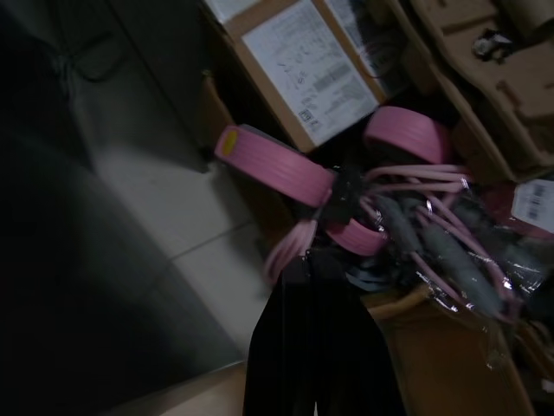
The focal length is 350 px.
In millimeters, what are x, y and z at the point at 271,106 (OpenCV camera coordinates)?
(-6, -102, 367)

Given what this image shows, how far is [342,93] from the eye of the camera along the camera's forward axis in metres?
0.375

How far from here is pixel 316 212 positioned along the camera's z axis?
0.356 m

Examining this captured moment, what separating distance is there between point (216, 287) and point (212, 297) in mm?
26

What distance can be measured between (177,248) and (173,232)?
3.9 centimetres

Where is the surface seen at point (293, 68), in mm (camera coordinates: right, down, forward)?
(18, -143, 370)

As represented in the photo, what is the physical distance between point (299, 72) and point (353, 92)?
62mm

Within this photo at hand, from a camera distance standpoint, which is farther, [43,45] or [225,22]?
[43,45]

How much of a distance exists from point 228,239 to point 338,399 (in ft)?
2.636

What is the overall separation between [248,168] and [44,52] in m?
0.809

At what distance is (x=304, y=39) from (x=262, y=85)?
67mm

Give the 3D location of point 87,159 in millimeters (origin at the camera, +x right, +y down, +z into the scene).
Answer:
(-446, -104, 822)

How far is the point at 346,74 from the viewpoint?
0.375 m

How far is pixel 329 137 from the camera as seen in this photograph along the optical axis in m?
0.373

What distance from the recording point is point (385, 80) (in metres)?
0.378

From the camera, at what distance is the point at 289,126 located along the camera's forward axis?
14.52 inches

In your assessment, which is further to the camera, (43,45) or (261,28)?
(43,45)

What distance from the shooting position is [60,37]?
842mm

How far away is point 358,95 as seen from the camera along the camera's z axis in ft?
1.233

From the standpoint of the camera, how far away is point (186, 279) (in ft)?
2.725

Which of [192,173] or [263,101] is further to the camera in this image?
[192,173]
